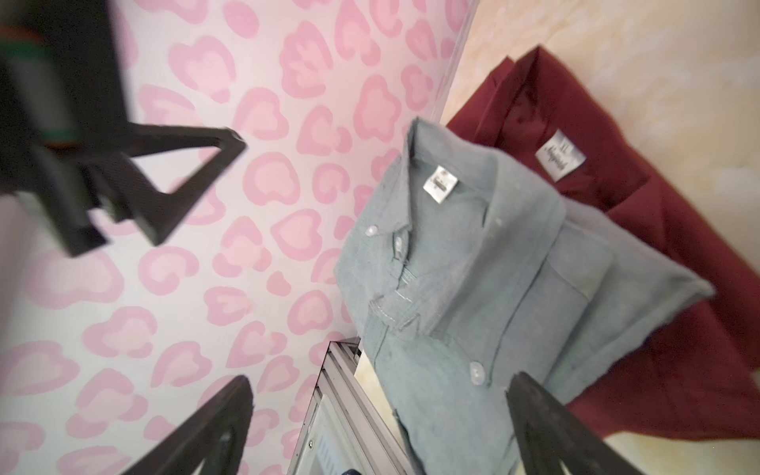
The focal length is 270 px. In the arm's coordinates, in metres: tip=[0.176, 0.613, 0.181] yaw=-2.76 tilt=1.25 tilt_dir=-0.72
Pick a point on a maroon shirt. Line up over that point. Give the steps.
Maroon shirt: pixel (679, 390)
Going straight down, the gripper lands at: (566, 397)
Offset right in the image ≈ 0.058 m
Offset up in the image ≈ 0.000 m
Image right, in the arm's axes = (cos(yaw), sin(yaw)) = (cos(-2.76), sin(-2.76)) = (-0.928, -0.372)
Image up, in the arm's axes = (-sin(yaw), cos(yaw)) = (0.372, -0.928)
Move = offset right × image right + offset up × image up = 0.058 × (-0.928, -0.372) + 0.000 × (0.372, -0.928) = (-0.054, -0.022) m
New position = tip + move = (0.176, 0.613) + (-0.054, -0.022) = (0.122, 0.591) m
Length of the move = √((-0.054)² + (-0.022)²) = 0.058 m
Lined up to begin with (within 0.02 m)? 0.058 ≥ 0.02, so no
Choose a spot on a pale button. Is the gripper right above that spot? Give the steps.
Pale button: pixel (476, 368)
Going straight down, the gripper lands at: (566, 397)
Offset right in the image ≈ -0.020 m
Offset up in the image ≈ 0.015 m
Image right, in the arm's axes = (cos(yaw), sin(yaw)) = (cos(-2.76), sin(-2.76)) = (-0.928, -0.372)
Image up, in the arm's axes = (-sin(yaw), cos(yaw)) = (0.372, -0.928)
Move = offset right × image right + offset up × image up = -0.020 × (-0.928, -0.372) + 0.015 × (0.372, -0.928) = (0.024, -0.006) m
New position = tip + move = (0.176, 0.613) + (0.024, -0.006) = (0.200, 0.607) m
Length of the move = √(0.024² + (-0.006)²) = 0.025 m
Lined up (within 0.02 m)? 0.025 ≥ 0.02, so no
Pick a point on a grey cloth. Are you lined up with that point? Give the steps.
Grey cloth: pixel (497, 282)
Going straight down, the gripper lands at: (566, 397)
Offset right in the image ≈ 0.011 m (measured in the arm's xy plane; from this camera angle, the point appears left of the landing spot)
Offset up in the image ≈ 0.054 m
Image right, in the arm's axes = (cos(yaw), sin(yaw)) = (cos(-2.76), sin(-2.76)) = (-0.928, -0.372)
Image up, in the arm's axes = (-sin(yaw), cos(yaw)) = (0.372, -0.928)
Move = offset right × image right + offset up × image up = 0.011 × (-0.928, -0.372) + 0.054 × (0.372, -0.928) = (0.010, -0.054) m
New position = tip + move = (0.176, 0.613) + (0.010, -0.054) = (0.186, 0.559) m
Length of the move = √(0.010² + (-0.054)²) = 0.055 m
Lined up (within 0.02 m)? 0.055 ≥ 0.02, so no
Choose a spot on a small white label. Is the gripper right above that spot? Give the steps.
Small white label: pixel (558, 155)
Going straight down, the gripper lands at: (566, 397)
Offset right in the image ≈ 0.055 m (measured in the arm's xy plane; from this camera angle, the point appears left of the landing spot)
Offset up in the image ≈ 0.146 m
Image right, in the arm's axes = (cos(yaw), sin(yaw)) = (cos(-2.76), sin(-2.76)) = (-0.928, -0.372)
Image up, in the arm's axes = (-sin(yaw), cos(yaw)) = (0.372, -0.928)
Move = offset right × image right + offset up × image up = 0.055 × (-0.928, -0.372) + 0.146 × (0.372, -0.928) = (0.003, -0.156) m
New position = tip + move = (0.176, 0.613) + (0.003, -0.156) = (0.179, 0.457) m
Length of the move = √(0.003² + (-0.156)²) = 0.156 m
Lined up (within 0.02 m)? 0.156 ≥ 0.02, so no
